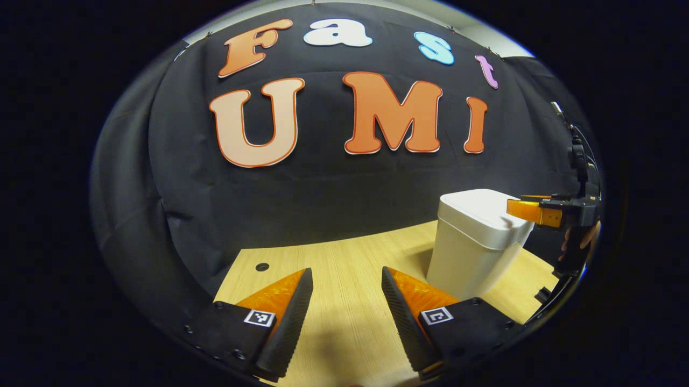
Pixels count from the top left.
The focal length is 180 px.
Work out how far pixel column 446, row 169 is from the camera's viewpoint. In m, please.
approx. 0.58 metres
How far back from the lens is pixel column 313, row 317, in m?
approx. 0.33 metres
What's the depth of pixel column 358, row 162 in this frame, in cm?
approx. 51 centimetres
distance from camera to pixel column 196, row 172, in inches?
approx. 15 inches
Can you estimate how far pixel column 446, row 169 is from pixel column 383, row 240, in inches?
approx. 16 inches
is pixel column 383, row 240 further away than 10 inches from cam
yep
